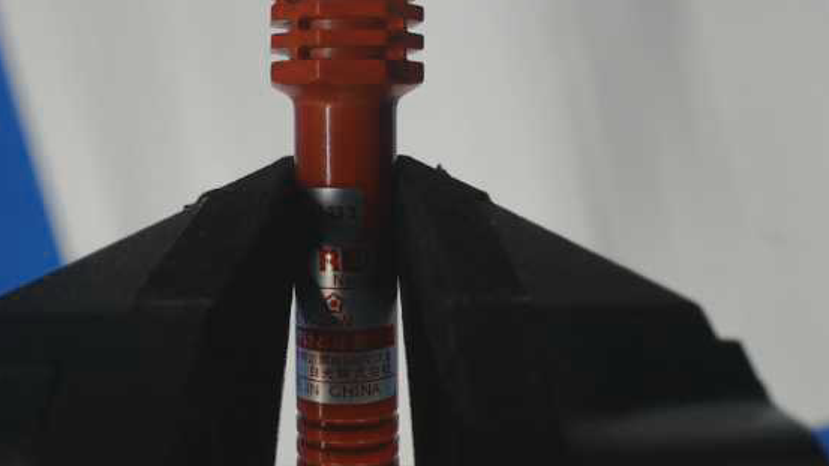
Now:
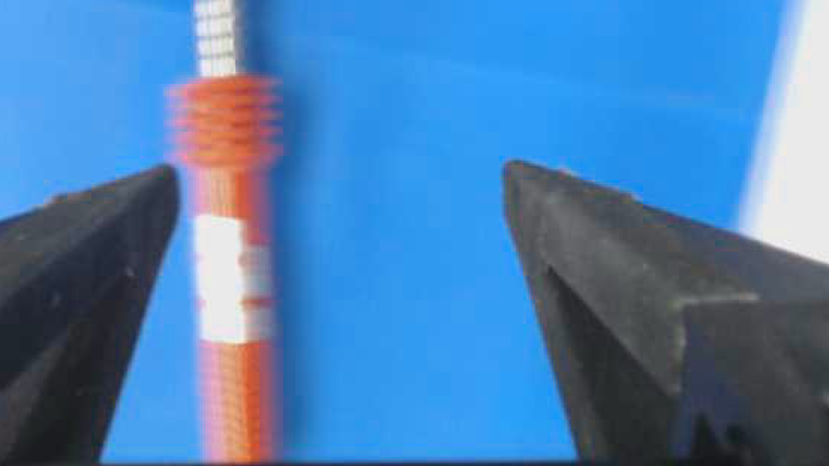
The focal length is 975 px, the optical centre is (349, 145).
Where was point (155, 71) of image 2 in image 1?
out of view
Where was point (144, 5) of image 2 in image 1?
out of view
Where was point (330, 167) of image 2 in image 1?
out of view
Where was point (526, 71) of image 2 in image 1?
out of view
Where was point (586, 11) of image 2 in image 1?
out of view
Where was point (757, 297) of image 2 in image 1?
on the gripper
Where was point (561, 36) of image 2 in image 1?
out of view
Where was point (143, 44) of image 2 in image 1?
out of view
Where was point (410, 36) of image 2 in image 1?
out of view
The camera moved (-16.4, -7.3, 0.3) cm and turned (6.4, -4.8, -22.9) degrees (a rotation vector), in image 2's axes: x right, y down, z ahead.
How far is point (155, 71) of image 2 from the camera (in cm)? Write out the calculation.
In image 1: out of view, so can't triangulate
Depth by eye ~ 28.4 cm
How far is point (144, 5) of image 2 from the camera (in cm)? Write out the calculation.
In image 1: out of view, so can't triangulate
Depth by eye ~ 28.4 cm
